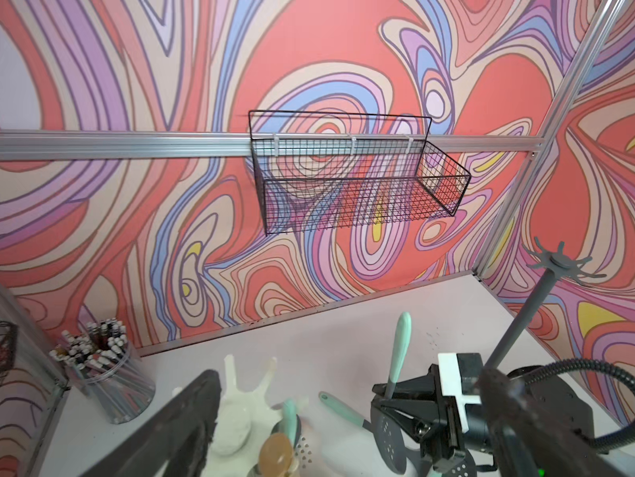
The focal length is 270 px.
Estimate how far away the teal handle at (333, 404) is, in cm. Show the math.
Physical size ≈ 10.6 cm
Edge pixels: (318, 394), (362, 423)
Size in the image = √((362 - 318)² + (423 - 394)²) = 53 px
Distance = focal length · physical size / size in the image = 270 · 10.6 / 53 = 54.0 cm
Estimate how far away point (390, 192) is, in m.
0.68
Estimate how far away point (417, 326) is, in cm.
76.3
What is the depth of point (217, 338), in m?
0.67
